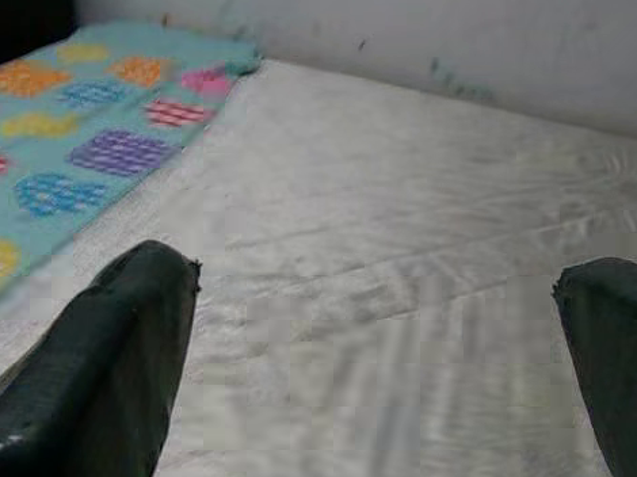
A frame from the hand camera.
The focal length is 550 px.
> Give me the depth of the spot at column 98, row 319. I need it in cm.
Approximately 7.0 centimetres.
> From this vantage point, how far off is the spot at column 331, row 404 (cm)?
Around 54.0 centimetres.
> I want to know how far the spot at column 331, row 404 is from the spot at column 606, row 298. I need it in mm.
Somewhere around 482 millimetres.
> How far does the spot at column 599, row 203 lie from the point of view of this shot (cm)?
94.6 centimetres.
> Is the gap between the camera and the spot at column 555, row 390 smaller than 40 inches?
Yes.
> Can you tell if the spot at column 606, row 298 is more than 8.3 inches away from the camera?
No.
